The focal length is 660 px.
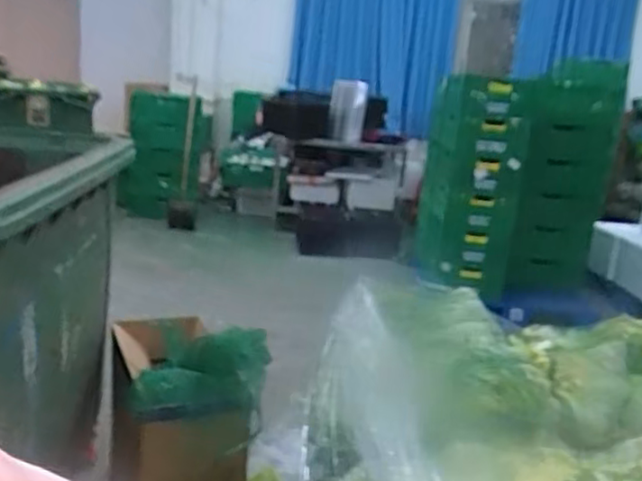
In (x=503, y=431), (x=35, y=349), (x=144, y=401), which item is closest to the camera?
(x=35, y=349)

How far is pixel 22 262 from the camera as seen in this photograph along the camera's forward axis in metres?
1.337

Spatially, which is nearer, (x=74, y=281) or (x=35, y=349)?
(x=35, y=349)

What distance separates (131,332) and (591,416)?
1.380 m

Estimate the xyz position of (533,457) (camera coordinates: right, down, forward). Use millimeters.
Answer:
(372, 380, 1160)

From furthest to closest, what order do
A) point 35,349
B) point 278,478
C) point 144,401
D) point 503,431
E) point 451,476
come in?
point 278,478 → point 144,401 → point 503,431 → point 35,349 → point 451,476

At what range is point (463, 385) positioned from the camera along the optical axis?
1.478 metres

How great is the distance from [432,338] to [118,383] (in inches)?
34.09

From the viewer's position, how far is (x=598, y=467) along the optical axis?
112.5 cm

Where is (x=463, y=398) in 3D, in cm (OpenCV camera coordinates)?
(32.3, 35.8, 149.4)

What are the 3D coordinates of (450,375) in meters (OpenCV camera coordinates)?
(0.291, 0.303, 1.487)

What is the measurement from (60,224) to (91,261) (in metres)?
0.372

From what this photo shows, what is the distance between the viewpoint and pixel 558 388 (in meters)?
1.749

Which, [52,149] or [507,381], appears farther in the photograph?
[52,149]

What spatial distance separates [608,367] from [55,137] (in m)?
1.748

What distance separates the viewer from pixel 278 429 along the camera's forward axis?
2.070m

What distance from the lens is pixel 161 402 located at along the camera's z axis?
170.5 cm

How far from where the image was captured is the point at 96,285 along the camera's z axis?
6.070 ft

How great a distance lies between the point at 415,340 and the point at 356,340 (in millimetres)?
253

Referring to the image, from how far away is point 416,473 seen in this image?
3.420ft

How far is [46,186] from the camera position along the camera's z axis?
53.23 inches

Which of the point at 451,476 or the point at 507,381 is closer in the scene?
the point at 451,476

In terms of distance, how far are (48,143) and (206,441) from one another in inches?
40.66
